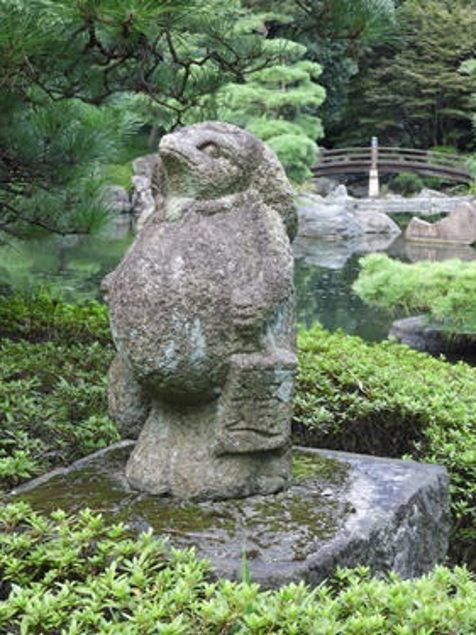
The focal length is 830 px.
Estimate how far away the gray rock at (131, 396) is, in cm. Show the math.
Edges: (122, 357), (122, 438)
Actual span ≈ 28.3 cm
Apparent span = 438 - 357 = 81 px
Distance from the camera = focal length · actual span / apparent span = 830 · 28.3 / 81 = 290.0 cm
